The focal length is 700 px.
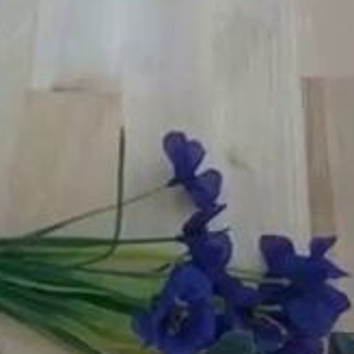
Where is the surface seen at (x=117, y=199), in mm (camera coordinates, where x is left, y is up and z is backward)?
(26, -11, -319)

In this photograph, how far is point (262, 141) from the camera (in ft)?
1.09

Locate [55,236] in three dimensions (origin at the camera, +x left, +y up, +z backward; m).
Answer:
(0.051, -0.026, -0.305)

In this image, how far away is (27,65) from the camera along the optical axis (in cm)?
35.1

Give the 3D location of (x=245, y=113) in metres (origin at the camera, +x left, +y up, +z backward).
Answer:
(-0.034, 0.030, -0.340)

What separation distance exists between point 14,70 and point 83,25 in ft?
0.14

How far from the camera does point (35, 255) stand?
11.67 inches

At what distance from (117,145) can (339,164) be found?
0.343 ft

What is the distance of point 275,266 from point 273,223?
3.5cm

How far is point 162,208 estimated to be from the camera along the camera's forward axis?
317mm

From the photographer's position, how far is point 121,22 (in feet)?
1.19

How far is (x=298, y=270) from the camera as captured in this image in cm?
26.8

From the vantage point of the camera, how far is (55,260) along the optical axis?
29.6cm

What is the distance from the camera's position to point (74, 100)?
0.34m

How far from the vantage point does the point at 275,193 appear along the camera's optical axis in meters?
0.32
